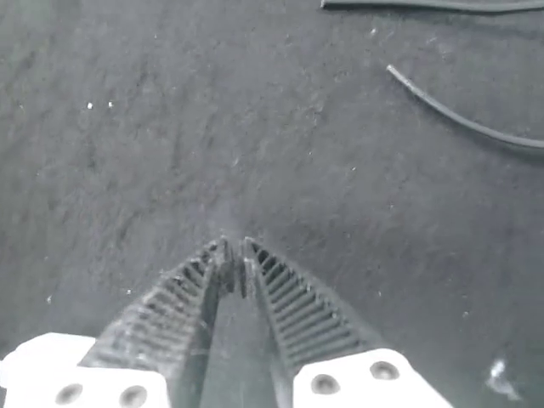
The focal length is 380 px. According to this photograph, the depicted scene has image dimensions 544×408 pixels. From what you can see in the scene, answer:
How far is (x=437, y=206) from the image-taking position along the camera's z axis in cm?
15.0

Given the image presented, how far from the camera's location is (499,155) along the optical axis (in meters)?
0.152

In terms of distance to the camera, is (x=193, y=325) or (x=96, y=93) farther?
(x=96, y=93)

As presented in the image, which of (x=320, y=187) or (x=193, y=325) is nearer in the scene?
(x=193, y=325)

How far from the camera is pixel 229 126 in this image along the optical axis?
0.158 m

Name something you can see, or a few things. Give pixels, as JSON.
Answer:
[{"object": "thin black cable", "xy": [460, 121]}]

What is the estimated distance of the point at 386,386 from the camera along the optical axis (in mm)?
74

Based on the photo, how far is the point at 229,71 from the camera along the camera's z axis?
16.0 cm

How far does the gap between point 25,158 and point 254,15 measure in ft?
0.367

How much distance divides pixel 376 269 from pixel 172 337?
88 millimetres

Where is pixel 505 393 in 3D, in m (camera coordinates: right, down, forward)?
(0.088, 0.072, 0.142)

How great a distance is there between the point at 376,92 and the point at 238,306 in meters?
0.101

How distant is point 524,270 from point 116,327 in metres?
0.144

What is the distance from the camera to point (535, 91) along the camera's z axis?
0.505 feet

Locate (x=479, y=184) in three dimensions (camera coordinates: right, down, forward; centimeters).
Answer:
(8.2, -0.6, 15.1)

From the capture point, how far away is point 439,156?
6.01 inches

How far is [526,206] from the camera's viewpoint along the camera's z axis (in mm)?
149
